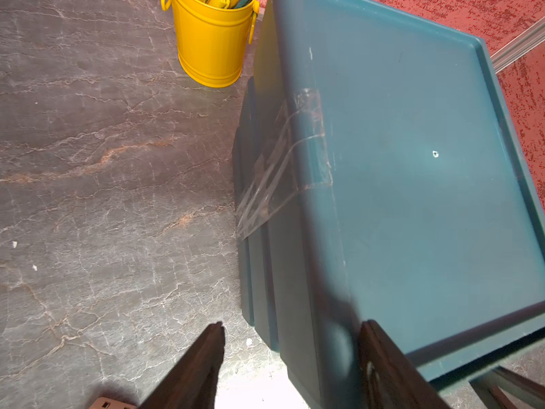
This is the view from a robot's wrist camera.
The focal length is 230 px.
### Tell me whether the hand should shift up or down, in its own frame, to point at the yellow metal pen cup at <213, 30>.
up

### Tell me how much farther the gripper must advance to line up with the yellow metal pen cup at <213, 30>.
roughly 25.6 cm

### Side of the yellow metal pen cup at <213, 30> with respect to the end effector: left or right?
left

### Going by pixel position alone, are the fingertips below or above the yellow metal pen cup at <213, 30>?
below

